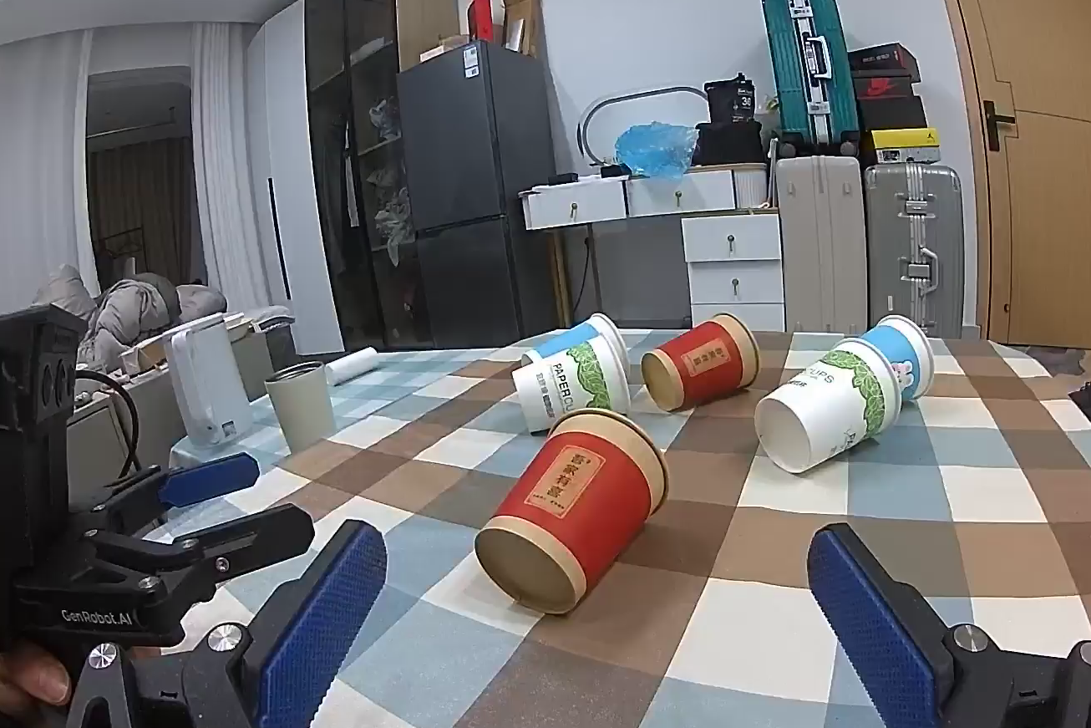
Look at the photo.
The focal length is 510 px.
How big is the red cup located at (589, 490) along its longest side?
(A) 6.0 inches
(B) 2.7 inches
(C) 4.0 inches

C

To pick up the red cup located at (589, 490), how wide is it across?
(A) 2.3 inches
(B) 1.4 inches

A

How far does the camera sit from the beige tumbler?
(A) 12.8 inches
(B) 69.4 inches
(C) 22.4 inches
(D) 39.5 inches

C

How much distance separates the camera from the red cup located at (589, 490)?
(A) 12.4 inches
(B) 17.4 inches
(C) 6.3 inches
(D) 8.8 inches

D

